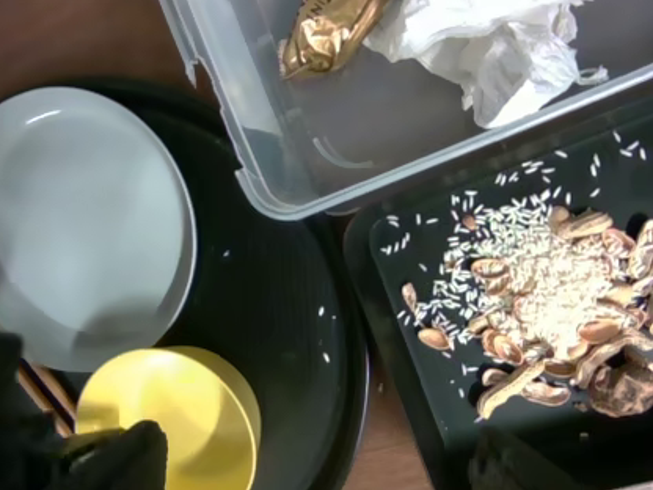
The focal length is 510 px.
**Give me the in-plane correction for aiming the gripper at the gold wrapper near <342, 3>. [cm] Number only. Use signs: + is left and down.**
(-1.3, -8.5)

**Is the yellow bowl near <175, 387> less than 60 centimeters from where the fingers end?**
Yes.

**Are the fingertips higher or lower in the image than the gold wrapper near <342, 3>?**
Lower.

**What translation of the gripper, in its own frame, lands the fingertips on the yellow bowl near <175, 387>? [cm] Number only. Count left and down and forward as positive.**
(9.5, 14.5, 20.2)

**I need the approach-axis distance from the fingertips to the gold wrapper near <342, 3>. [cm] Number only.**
23.8

